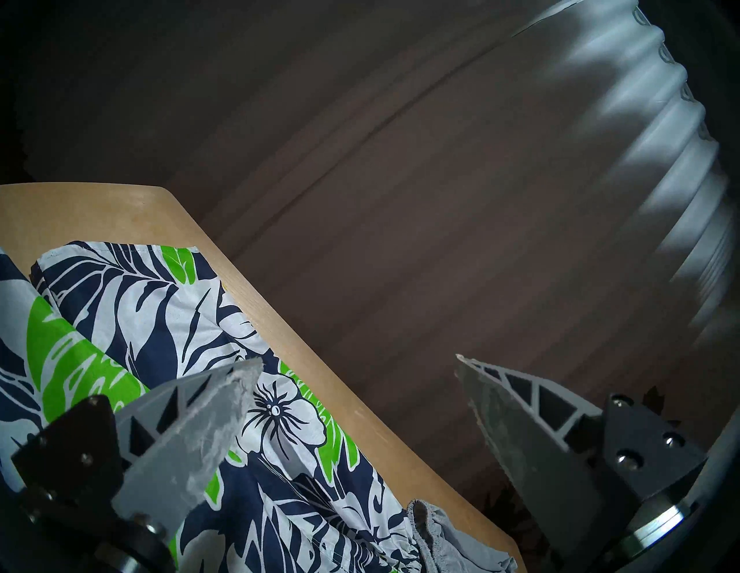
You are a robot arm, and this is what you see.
Which is further into the scene, pixel (x=110, y=228) or pixel (x=228, y=534)? Answer in a sentence.
That's pixel (x=110, y=228).
Roughly how far is pixel (x=397, y=338) from pixel (x=110, y=228) in the actual scene (millimetres)? Tell me briefly.
approx 905 mm
Tell me the distance from the viewpoint to pixel (x=412, y=353). I need it in millimetres. Tell me briefly.
Maybe 1051 mm.
